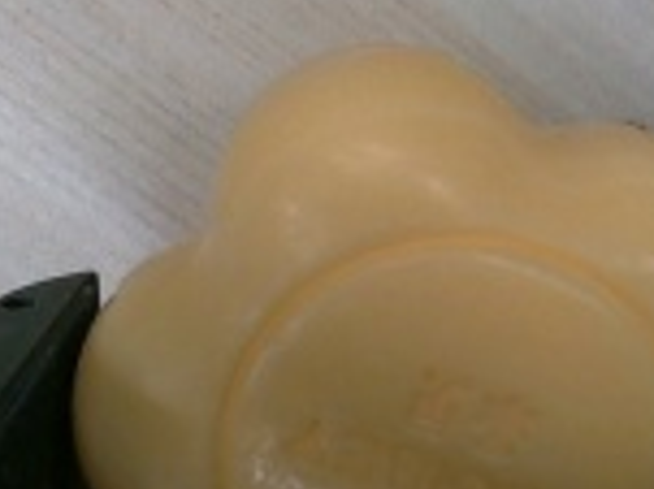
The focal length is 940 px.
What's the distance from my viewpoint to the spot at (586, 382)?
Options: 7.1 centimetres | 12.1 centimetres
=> 7.1 centimetres
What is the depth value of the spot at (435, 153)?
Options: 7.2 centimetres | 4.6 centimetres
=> 7.2 centimetres
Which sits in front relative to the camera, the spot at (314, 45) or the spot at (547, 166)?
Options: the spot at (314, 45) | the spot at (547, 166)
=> the spot at (547, 166)
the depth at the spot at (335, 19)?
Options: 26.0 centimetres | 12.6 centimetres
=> 12.6 centimetres
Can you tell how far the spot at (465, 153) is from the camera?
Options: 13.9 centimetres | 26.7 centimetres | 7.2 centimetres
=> 7.2 centimetres
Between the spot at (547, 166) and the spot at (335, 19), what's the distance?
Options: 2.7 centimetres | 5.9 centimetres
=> 5.9 centimetres
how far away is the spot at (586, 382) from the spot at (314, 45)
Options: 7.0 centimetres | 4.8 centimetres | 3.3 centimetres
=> 7.0 centimetres
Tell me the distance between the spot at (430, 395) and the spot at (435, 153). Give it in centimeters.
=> 1.8 centimetres
